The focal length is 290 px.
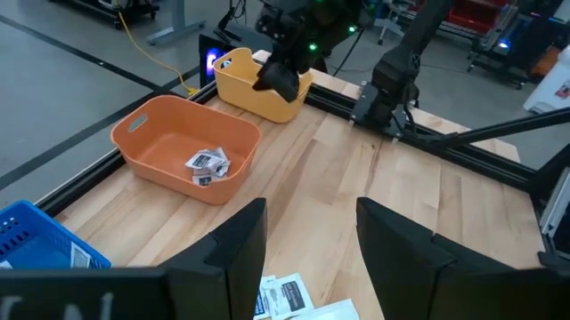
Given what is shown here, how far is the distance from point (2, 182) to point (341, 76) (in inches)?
96.68

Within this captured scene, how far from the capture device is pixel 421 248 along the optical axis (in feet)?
0.217

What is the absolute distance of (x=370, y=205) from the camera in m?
0.096

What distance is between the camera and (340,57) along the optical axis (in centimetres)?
297.2

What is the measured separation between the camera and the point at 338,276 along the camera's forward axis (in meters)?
0.408

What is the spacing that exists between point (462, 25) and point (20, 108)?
4.563 m

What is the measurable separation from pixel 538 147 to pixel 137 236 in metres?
2.937

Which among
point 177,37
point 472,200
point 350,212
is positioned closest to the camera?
point 350,212

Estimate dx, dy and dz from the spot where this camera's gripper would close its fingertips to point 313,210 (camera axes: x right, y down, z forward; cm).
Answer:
(3.3, 6.1, 37.3)

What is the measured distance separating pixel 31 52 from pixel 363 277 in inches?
107.17

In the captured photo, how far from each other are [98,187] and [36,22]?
2.863 meters

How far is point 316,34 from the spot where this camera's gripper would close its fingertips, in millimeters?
357

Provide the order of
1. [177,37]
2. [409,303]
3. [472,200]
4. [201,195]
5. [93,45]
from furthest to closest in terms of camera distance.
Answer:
[177,37]
[93,45]
[472,200]
[201,195]
[409,303]

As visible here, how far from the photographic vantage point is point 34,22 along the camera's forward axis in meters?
2.343

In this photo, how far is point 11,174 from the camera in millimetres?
1350

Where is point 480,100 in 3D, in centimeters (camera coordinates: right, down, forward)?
(192.4, -62.4, 284.5)

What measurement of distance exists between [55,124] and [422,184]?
1.920m

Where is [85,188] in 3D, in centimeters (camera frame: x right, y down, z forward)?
(-30.0, 3.8, 42.4)

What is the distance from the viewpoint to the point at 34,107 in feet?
5.529

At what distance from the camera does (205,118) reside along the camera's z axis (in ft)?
1.668

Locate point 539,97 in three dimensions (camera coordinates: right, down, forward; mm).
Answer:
(2473, -642, 2799)

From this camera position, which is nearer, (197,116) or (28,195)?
(197,116)

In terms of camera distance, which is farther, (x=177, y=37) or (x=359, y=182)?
(x=177, y=37)

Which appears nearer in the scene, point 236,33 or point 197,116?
point 197,116

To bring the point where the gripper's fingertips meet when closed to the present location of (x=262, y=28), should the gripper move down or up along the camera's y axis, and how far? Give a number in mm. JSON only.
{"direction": "up", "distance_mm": 212}

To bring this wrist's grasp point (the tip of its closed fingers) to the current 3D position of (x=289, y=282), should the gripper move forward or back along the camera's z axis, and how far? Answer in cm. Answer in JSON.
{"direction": "forward", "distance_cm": 27.8}

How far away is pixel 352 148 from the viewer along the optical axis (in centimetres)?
61.7
